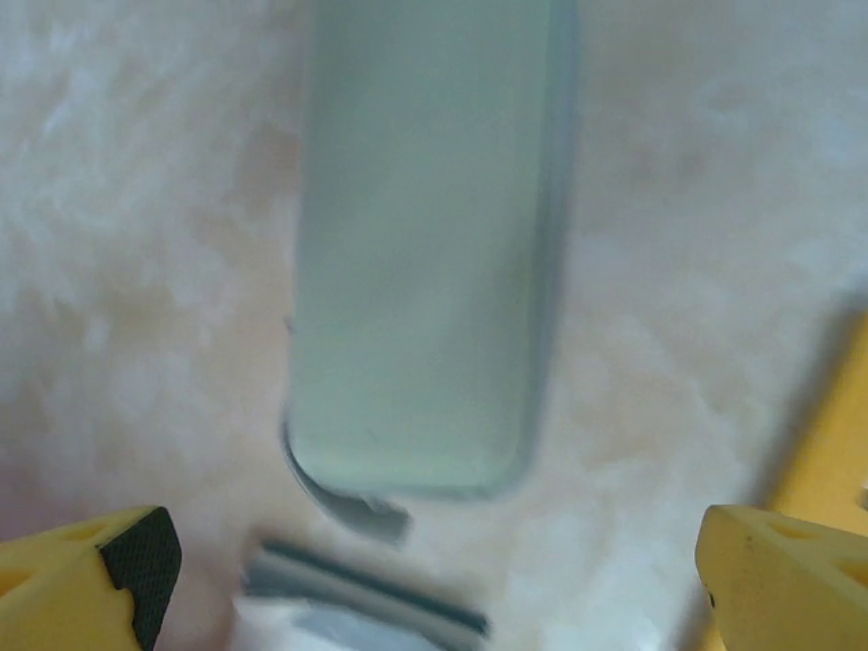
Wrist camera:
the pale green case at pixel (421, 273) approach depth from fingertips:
3 in
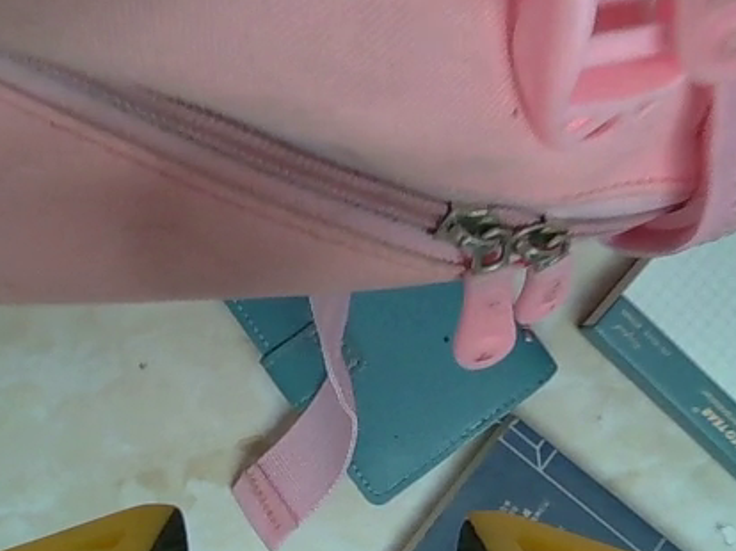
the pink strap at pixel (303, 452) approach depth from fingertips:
5 in
